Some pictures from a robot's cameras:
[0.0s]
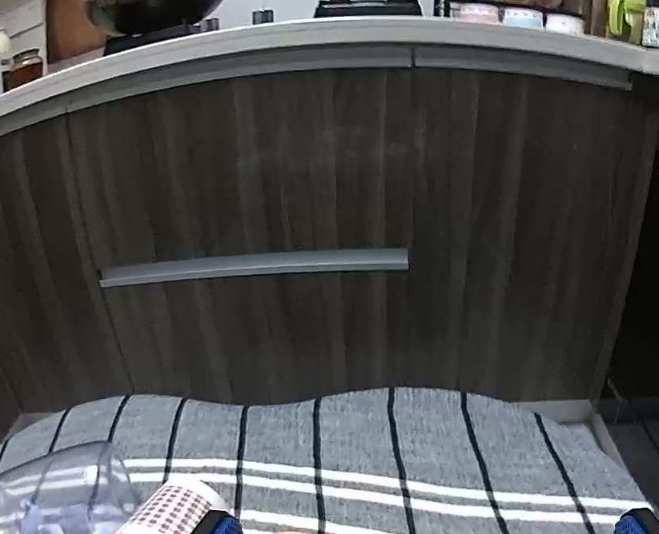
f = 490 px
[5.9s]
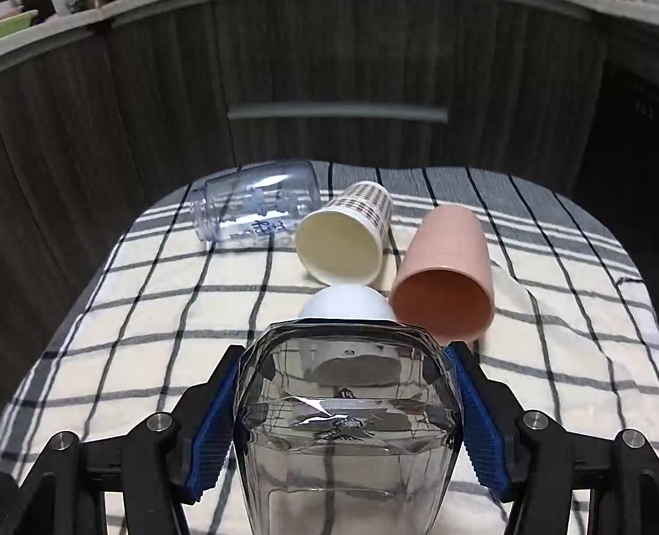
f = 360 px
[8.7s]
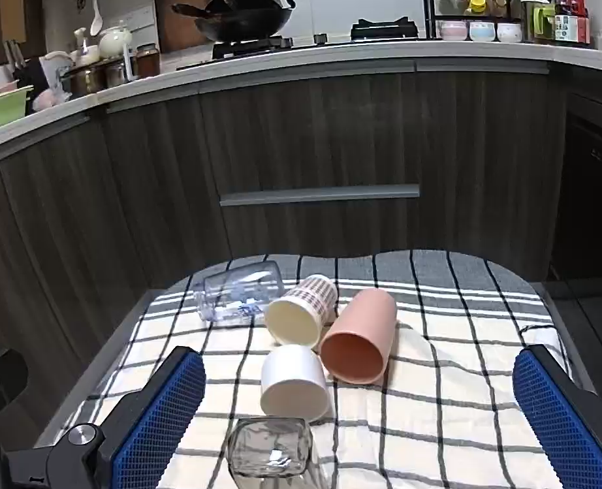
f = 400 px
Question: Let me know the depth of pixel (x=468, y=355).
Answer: Maybe 0.44 metres.

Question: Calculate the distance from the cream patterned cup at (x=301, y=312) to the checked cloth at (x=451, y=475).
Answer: ~0.25 metres

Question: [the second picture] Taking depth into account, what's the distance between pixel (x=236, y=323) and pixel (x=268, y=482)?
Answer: Best guess: 0.21 metres.

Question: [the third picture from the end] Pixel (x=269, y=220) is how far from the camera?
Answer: Close to 0.85 metres.

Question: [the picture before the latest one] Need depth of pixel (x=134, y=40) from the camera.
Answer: Its depth is about 0.77 metres.

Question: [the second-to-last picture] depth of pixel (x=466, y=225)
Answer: Around 0.27 metres.

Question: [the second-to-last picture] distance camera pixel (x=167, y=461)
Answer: Roughly 0.07 metres from the viewpoint.

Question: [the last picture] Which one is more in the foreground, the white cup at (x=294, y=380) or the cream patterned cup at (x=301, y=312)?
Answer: the white cup

